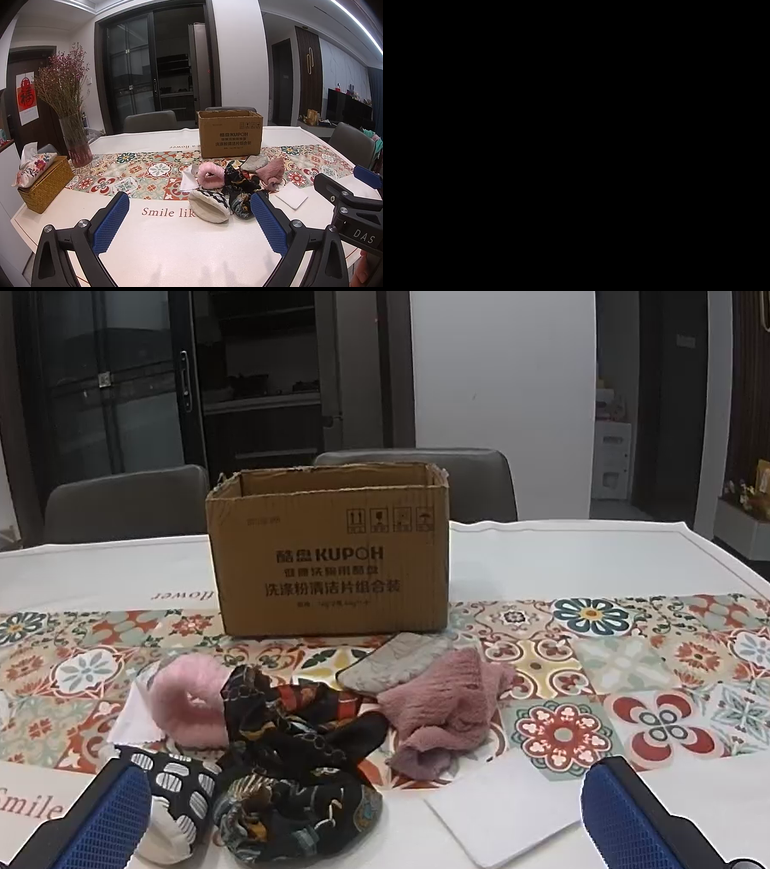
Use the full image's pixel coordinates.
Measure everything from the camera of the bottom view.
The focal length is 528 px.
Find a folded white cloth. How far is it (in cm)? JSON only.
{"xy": [508, 819], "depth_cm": 30.9}
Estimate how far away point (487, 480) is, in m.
0.90
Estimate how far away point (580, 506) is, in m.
1.65
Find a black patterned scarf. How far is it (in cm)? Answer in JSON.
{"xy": [303, 764], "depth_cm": 32.6}
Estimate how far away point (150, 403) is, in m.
1.67
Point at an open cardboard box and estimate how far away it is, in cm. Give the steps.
Position in the image: (329, 555)
Opposite edges: (211, 554), (449, 545)
Apparent size = sqrt((449 - 211)^2 + (554 - 545)^2) = 238 px
Actual size ≈ 23.1 cm
Distance from the camera = focal length * actual size / apparent size = 528 * 23.1 / 238 = 51.2 cm
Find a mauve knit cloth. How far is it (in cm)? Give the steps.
Position in the image: (444, 704)
Opposite edges: (422, 671), (473, 750)
Apparent size = sqrt((473 - 422)^2 + (750 - 671)^2) = 94 px
Actual size ≈ 7.0 cm
Distance from the camera = focal length * actual size / apparent size = 528 * 7.0 / 94 = 39.3 cm
